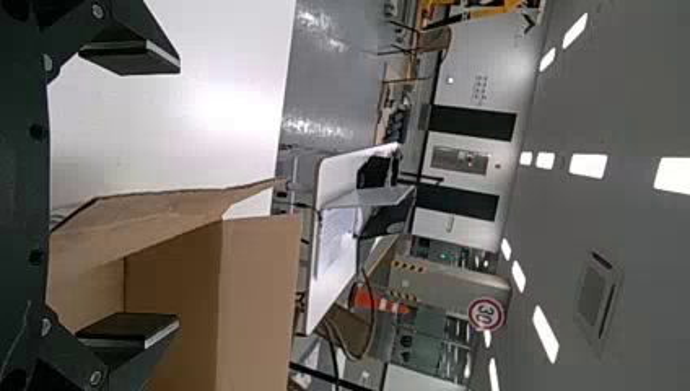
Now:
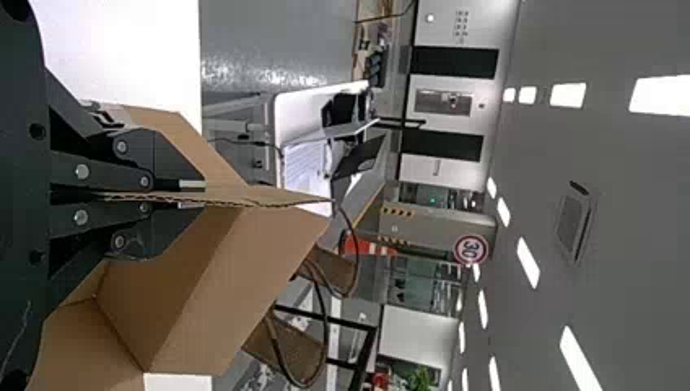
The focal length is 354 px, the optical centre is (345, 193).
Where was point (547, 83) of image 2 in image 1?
[566, 151]
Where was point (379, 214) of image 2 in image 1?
[390, 267]
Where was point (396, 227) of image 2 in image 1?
[406, 282]
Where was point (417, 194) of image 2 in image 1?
[429, 249]
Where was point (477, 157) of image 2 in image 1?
[492, 216]
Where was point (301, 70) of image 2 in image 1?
[330, 124]
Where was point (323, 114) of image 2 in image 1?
[357, 177]
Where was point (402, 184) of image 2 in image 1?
[414, 238]
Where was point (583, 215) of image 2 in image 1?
[607, 290]
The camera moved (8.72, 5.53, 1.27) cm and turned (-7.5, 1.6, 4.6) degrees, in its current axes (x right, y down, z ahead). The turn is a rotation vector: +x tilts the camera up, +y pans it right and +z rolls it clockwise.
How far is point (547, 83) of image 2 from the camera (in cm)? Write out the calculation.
Match in image 1: (566, 151)
Lens distortion: small
Without the rotation = (566, 151) rotated by (7.5, -1.6, -4.6) degrees = (552, 87)
Parallax in x = 552 − 547 = 5 px, too small to triangulate
Depth ≈ 535.9 cm
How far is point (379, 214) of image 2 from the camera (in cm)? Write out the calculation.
Match in image 1: (390, 267)
Lens distortion: small
Without the rotation = (390, 267) rotated by (7.5, -1.6, -4.6) degrees = (383, 216)
Parallax in x = 383 − 379 = 4 px, too small to triangulate
Depth ≈ 817.0 cm
